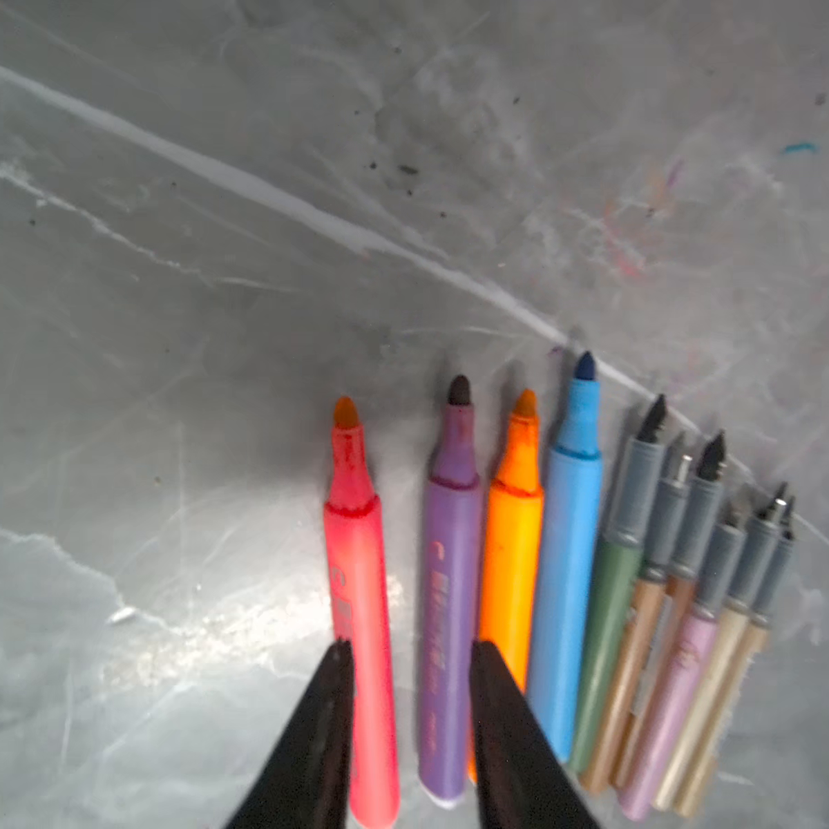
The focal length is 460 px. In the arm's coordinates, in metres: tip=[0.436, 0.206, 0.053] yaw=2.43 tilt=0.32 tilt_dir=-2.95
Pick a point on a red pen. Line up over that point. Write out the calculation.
Red pen: pixel (358, 575)
Spot straight below the gripper: (383, 585)
Offset right in the image ~ -0.007 m
Offset up in the image ~ 0.005 m
Image right, in the arm's axes = (cos(yaw), sin(yaw)) = (cos(2.43), sin(2.43)) = (-0.757, 0.653)
Image up, in the arm's axes = (-sin(yaw), cos(yaw)) = (-0.653, -0.757)
Move = offset right * image right + offset up * image up = -0.007 * (-0.757, 0.653) + 0.005 * (-0.653, -0.757) = (0.002, -0.008) m
New position = tip + move = (0.436, 0.206) + (0.002, -0.008) = (0.438, 0.198) m
Distance to move = sqrt(0.002**2 + (-0.008)**2) = 0.008 m
Lined up before the move (within 0.02 m)? 0.008 < 0.02, so yes
